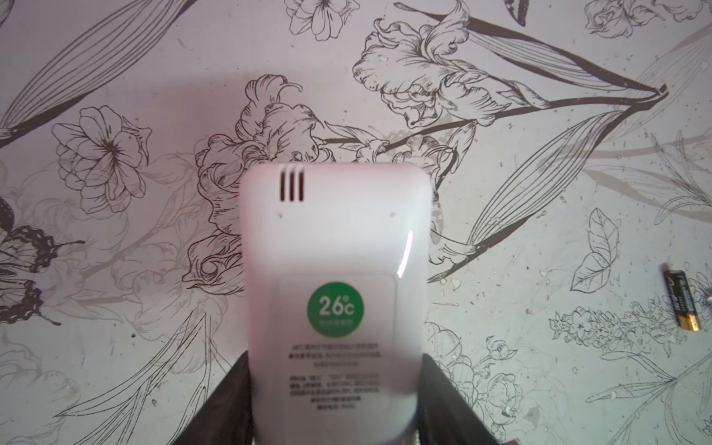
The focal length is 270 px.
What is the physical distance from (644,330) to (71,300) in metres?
0.404

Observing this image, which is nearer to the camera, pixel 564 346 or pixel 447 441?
pixel 447 441

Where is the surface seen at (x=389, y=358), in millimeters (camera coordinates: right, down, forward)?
(9, 37, 81)

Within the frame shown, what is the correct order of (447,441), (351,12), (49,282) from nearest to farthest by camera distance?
1. (447,441)
2. (49,282)
3. (351,12)

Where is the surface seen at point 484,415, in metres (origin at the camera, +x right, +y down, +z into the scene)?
(0.089, 0.125, 0.200)

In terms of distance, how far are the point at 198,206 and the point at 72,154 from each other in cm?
8.0

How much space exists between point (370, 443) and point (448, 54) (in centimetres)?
23.5

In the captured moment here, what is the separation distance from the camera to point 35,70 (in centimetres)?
15.0

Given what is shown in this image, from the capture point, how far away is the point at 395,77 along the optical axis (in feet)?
0.663

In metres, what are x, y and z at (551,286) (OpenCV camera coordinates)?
(0.146, 0.045, 0.218)

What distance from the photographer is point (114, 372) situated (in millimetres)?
151

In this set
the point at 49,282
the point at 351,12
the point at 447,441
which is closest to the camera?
the point at 447,441

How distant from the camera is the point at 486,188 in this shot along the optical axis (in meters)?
0.212

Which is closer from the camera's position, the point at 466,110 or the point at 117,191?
the point at 117,191

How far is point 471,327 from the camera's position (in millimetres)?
202

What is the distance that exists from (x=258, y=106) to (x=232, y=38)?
48 millimetres

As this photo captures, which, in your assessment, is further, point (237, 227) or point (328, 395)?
point (237, 227)

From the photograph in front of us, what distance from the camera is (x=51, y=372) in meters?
0.143

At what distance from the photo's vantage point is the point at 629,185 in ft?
0.790

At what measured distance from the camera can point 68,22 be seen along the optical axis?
0.155m

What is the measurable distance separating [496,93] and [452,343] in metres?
0.181

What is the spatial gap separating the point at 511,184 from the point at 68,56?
315 mm

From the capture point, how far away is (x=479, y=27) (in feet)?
0.723
